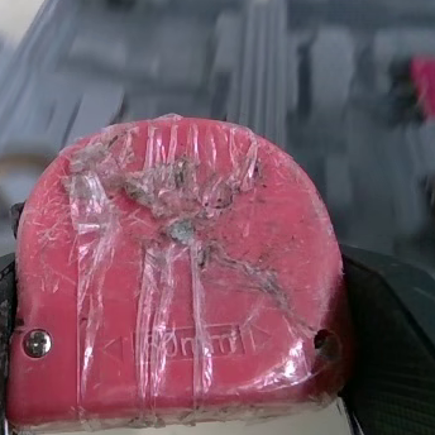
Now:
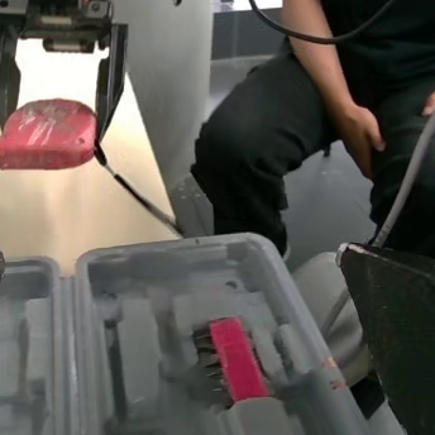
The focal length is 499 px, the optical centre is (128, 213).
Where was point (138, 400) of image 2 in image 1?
[323, 106]
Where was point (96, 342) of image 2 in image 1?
[286, 57]
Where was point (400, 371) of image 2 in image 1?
on the gripper
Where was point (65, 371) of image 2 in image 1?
[253, 69]
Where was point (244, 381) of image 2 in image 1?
out of view
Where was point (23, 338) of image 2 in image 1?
[212, 44]
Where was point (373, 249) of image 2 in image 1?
on the gripper
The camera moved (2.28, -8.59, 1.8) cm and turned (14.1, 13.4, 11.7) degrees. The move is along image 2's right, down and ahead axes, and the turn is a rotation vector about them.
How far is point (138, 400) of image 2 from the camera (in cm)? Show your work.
In image 1: (323, 106)
Lens distortion: small
Corrected for the turn = (323, 106) rotated by (-14.1, -13.4, -11.7) degrees = (183, 210)
Disparity in y = 210 − 400 = -190 px
Pixels from centre = 210 − 213 = -3 px
Depth = (focal length × move down − pixels from centre × move ahead) ÷ disparity = (499 × (-8.59) − (-3) × 1.8) ÷ (-190) = (-4286.41 − (-5.4)) ÷ (-190) = -4281.01 ÷ (-190) = 22.5 cm
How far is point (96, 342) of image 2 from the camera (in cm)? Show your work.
In image 1: (286, 57)
Lens distortion: small
Corrected for the turn = (286, 57) rotated by (-14.1, -13.4, -11.7) degrees = (141, 173)
Disparity in y = 173 − 342 = -169 px
Pixels from centre = 173 − 213 = -40 px
Depth = (focal length × move down − pixels from centre × move ahead) ÷ disparity = (499 × (-8.59) − (-40) × 1.8) ÷ (-169) = (-4286.41 − (-72)) ÷ (-169) = -4214.41 ÷ (-169) = 24.9 cm
